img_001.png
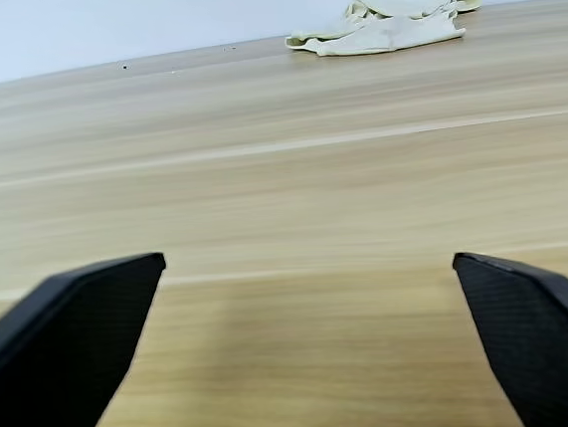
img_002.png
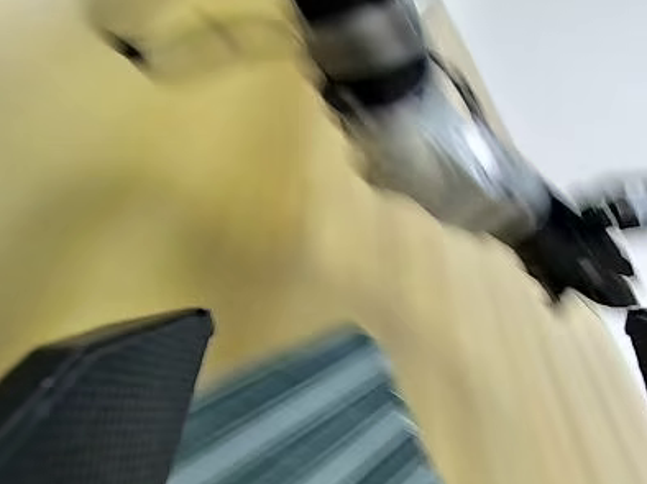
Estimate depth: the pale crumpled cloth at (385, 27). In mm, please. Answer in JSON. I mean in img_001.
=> {"answer_mm": 406}
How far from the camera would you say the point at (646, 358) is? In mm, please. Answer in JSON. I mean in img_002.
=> {"answer_mm": 84}
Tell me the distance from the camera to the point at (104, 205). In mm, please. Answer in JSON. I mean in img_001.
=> {"answer_mm": 206}
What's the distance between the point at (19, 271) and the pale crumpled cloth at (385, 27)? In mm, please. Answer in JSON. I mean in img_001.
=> {"answer_mm": 456}
